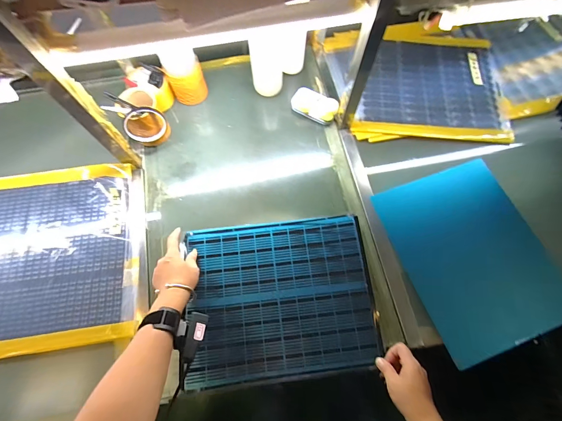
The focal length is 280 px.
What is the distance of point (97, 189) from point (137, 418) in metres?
0.465

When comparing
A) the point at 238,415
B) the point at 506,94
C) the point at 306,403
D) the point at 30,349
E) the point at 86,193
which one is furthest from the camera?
the point at 238,415

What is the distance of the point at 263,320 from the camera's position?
0.539 m

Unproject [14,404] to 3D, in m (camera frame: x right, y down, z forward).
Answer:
(-0.468, 0.342, 0.499)

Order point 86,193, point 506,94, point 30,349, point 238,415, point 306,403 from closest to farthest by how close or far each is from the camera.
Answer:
point 30,349
point 86,193
point 506,94
point 306,403
point 238,415

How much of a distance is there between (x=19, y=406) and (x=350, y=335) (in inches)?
23.83

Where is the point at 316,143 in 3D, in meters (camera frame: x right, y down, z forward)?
(0.085, -0.159, 0.673)

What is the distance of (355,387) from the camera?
82.5cm

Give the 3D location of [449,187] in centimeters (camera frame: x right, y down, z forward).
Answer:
(42.2, -5.7, 71.1)

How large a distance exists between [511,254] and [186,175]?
72.9cm

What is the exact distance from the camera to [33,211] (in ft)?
1.951

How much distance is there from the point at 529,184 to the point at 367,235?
47.0 centimetres

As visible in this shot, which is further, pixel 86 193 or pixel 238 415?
pixel 238 415

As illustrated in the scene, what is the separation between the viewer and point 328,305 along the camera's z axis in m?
0.552

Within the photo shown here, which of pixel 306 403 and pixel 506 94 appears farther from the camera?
pixel 306 403

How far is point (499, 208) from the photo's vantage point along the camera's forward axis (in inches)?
24.56

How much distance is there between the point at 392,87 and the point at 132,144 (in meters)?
0.635

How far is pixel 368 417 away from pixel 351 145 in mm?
740

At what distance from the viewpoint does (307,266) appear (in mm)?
574

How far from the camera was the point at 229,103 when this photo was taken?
2.455ft

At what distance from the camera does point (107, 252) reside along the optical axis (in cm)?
57.2

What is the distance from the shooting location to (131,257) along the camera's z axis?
1.873 ft

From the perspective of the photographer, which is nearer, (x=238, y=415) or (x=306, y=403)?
(x=306, y=403)
